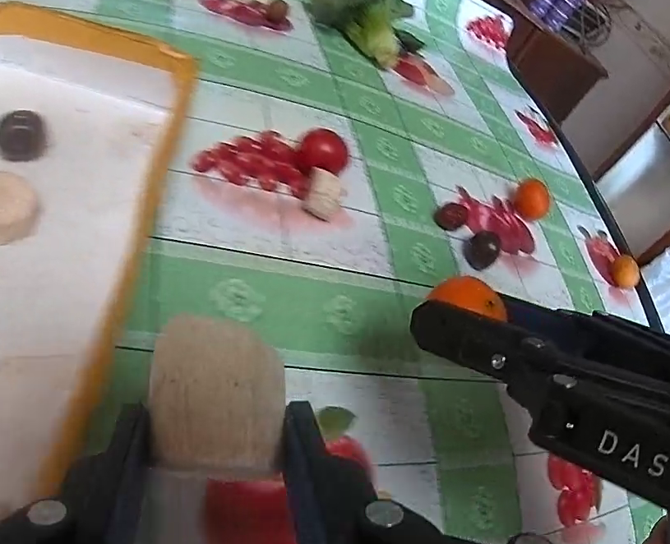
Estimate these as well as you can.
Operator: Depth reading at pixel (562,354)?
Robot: Looks like 14.7 cm.
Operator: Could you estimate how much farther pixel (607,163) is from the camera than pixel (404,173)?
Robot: About 96.1 cm.
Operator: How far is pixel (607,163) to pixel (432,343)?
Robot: Roughly 142.7 cm.
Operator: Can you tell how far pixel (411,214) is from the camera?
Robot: 33.2 cm, roughly.
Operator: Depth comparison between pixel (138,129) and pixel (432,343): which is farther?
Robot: Pixel (138,129) is farther.
